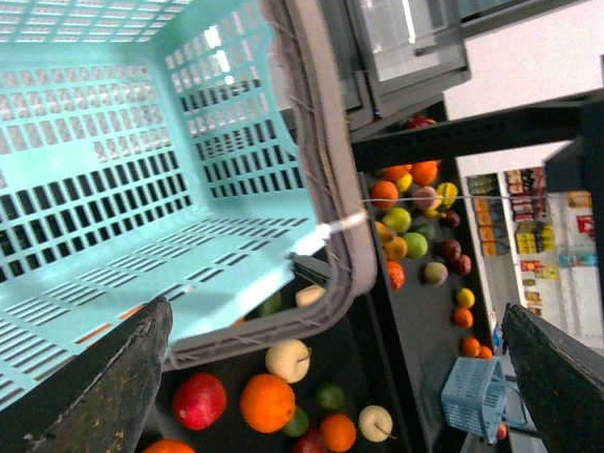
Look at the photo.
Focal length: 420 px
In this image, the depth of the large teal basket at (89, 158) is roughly 41.5 cm.
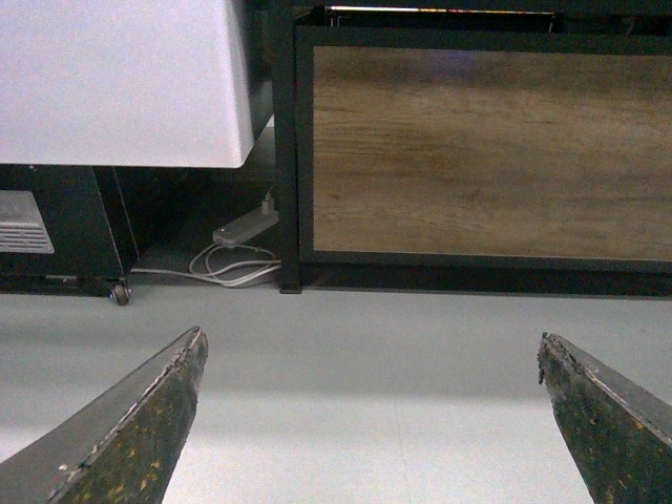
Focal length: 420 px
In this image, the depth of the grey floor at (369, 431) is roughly 71.8 cm.
